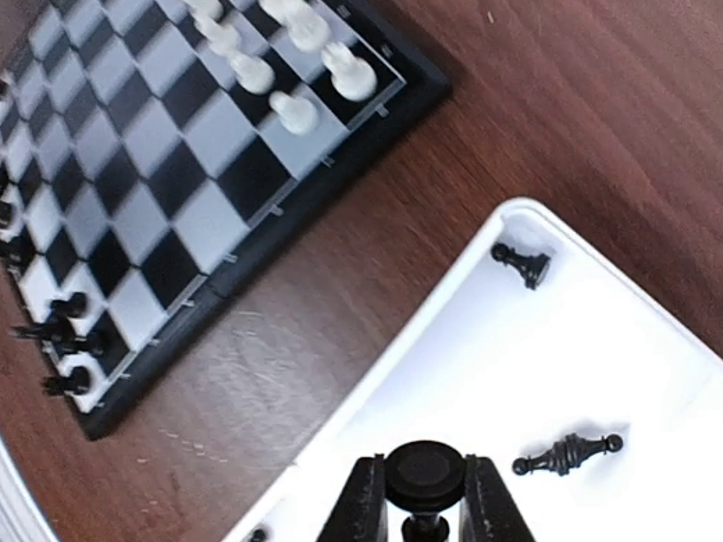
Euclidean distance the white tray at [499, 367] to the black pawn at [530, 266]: 4.7 centimetres
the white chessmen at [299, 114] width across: 1.5 centimetres
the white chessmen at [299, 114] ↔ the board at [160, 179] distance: 8.5 centimetres
